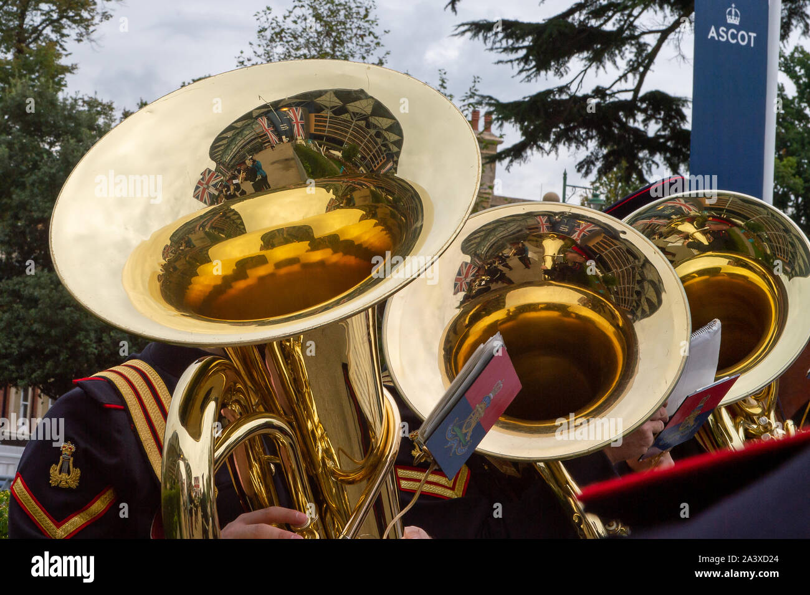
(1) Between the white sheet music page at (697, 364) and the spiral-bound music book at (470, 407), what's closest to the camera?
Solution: The spiral-bound music book
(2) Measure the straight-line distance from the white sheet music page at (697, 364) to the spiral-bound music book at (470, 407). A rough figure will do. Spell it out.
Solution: Forty-four centimetres
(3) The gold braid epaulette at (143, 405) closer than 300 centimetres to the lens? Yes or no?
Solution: Yes
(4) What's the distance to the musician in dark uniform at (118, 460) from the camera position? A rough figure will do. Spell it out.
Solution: One hundred seventy-two centimetres
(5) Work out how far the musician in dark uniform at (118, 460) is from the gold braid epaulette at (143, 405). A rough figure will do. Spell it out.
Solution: Nine centimetres
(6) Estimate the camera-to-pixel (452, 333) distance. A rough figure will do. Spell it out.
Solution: One hundred seventy-three centimetres
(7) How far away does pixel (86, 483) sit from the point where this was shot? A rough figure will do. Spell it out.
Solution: One hundred seventy-two centimetres
